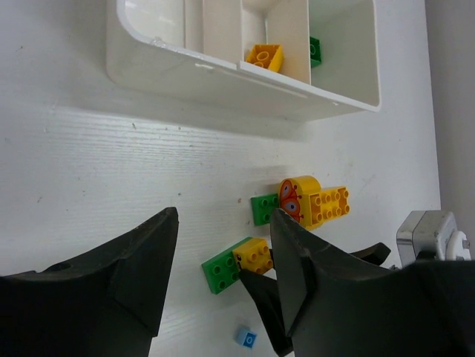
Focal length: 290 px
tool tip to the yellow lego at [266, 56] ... 9.0 in
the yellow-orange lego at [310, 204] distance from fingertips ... 5.9 in
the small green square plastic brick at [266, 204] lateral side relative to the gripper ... Right
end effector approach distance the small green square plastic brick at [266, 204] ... 4.0 in
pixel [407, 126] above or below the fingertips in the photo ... Above
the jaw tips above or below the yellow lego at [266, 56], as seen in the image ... Below
